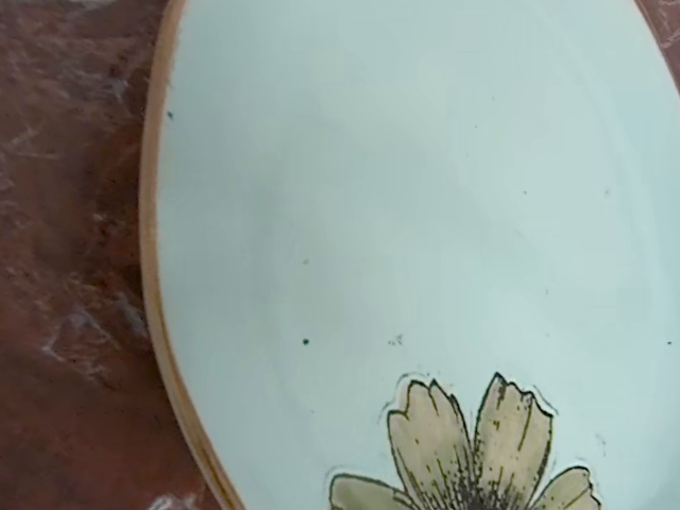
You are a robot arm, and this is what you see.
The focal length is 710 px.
What's the distance from my viewpoint to the pale green flower plate at (441, 209)? Give it in cm. 19.0 centimeters.
Which one is closer up, the spot at pixel (373, 228) or the spot at pixel (21, 230)? The spot at pixel (21, 230).
Range to the spot at pixel (50, 13)? Give it in cm. 15.5 centimeters.
is the spot at pixel (288, 381) closer than 7 centimeters to the camera
(Y/N) N.
Estimate the camera's range to the spot at pixel (470, 394). Give it in cm. 18.7 centimeters.
Range to the spot at pixel (71, 435)? Give it in cm. 13.9 centimeters.
How far away does the spot at pixel (210, 118) sit from the point where this was shot? Give it in cm. 14.4 centimeters.
